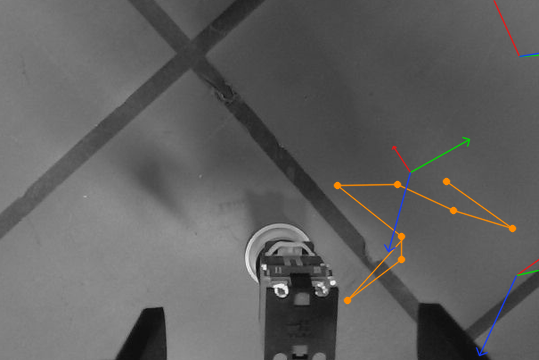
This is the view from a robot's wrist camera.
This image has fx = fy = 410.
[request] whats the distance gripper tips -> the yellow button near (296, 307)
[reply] 5 mm.
